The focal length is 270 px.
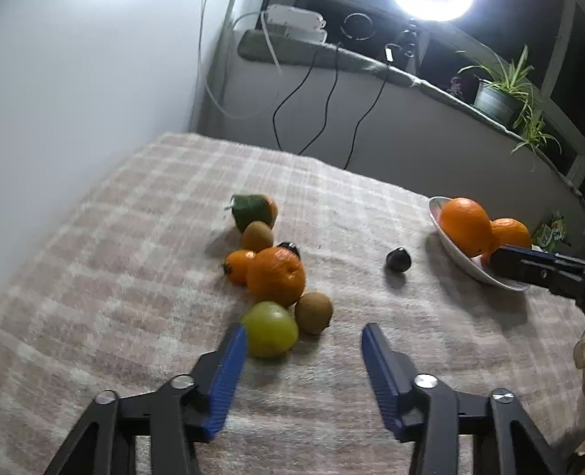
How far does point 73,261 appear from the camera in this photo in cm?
16.4

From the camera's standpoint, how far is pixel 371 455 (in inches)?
4.36

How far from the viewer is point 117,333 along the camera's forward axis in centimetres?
13.5

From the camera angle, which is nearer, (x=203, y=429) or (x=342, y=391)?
(x=203, y=429)

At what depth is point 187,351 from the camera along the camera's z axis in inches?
5.56

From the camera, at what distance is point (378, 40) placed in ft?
3.53

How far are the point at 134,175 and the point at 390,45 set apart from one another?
69.9 cm

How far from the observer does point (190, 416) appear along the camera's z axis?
61 mm

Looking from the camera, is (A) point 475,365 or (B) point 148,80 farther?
(B) point 148,80

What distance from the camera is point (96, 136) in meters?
0.24

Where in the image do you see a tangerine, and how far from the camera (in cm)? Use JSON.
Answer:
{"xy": [275, 276], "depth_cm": 16.5}

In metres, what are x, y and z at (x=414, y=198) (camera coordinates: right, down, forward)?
(0.193, -0.064, 0.403)

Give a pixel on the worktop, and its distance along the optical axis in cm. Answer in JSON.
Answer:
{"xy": [132, 239], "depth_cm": 19.9}

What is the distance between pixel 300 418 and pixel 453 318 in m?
0.17

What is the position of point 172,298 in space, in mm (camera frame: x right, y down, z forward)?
(-81, 39, 168)

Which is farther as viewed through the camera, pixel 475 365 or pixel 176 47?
pixel 176 47

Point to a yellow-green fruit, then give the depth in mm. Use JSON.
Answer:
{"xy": [271, 329], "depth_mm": 144}

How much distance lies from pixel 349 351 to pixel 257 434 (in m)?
0.08

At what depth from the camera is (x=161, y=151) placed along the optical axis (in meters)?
0.33

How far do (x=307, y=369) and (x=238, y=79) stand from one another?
0.64 meters
